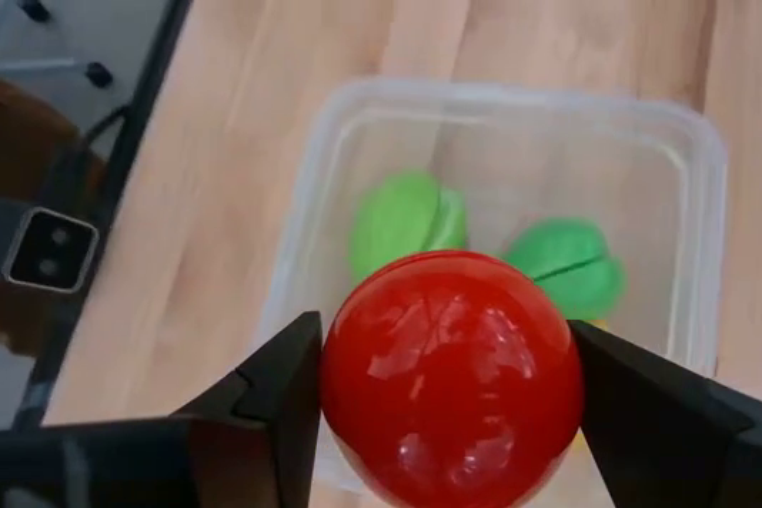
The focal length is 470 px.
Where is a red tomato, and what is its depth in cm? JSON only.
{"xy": [454, 378], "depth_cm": 7.8}
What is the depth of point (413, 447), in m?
0.078
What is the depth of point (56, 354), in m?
0.284
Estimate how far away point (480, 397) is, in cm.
7.8
